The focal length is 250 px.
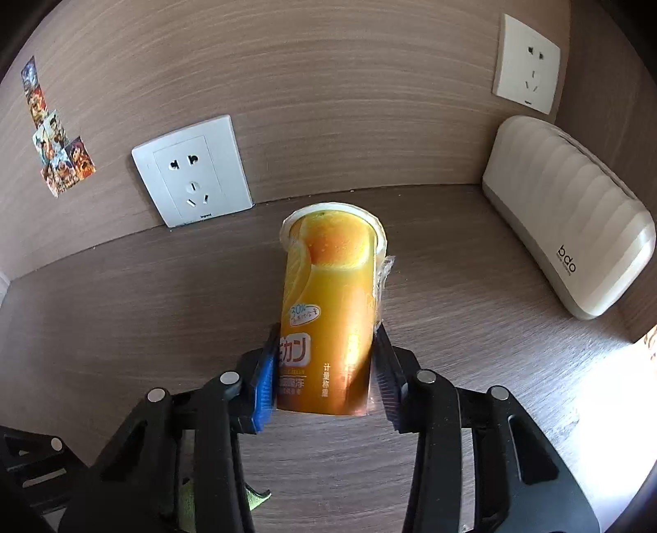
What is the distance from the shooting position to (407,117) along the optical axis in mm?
165

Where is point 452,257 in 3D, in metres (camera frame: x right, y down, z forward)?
(0.089, -0.009, 0.162)

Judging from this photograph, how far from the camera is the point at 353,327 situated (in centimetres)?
9.7

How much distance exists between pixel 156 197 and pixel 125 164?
1.77 inches

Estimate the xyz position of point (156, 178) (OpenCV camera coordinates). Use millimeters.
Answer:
(-138, -74, 161)

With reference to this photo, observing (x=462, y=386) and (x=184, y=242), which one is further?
(x=184, y=242)

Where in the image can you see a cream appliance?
(570, 241)

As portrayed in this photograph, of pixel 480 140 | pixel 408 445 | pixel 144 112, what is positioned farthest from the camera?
pixel 480 140

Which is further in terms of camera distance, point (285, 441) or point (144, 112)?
point (144, 112)

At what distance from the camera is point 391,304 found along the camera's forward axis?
0.471 feet

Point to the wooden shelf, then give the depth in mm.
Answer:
(472,368), 113 mm

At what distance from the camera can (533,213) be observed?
14.2 cm

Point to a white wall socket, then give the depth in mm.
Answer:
(191, 169), 166 mm

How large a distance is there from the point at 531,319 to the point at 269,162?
225 millimetres

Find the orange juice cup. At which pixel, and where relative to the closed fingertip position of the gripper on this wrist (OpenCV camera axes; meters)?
[328,312], offset (0.000, -0.020, -0.033)

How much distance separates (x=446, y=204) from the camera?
199mm

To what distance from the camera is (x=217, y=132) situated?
15.0 cm

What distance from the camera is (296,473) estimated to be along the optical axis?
88 millimetres

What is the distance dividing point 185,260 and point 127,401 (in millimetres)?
116

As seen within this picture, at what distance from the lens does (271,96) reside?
143 millimetres

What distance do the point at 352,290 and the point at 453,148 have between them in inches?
7.03
